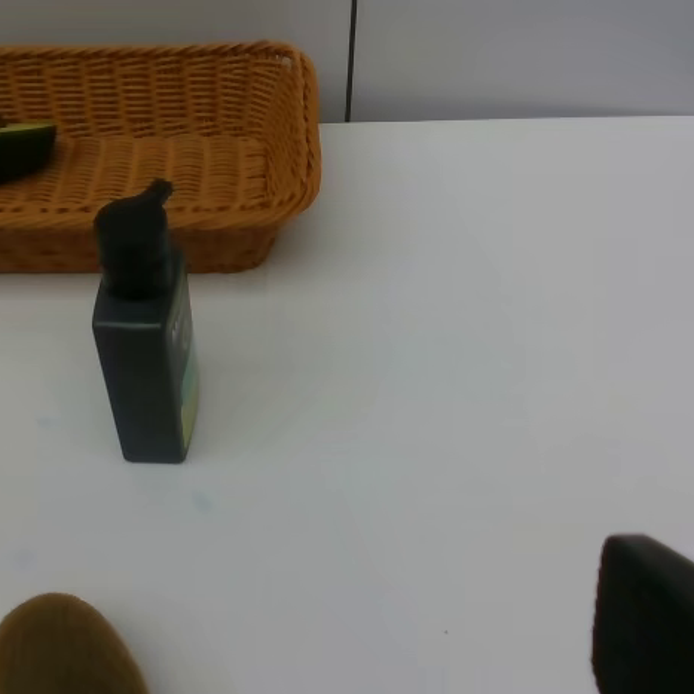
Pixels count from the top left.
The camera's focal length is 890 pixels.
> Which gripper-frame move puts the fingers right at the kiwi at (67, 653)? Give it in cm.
Left: 6.6 cm / down: 16.9 cm / forward: 18.8 cm
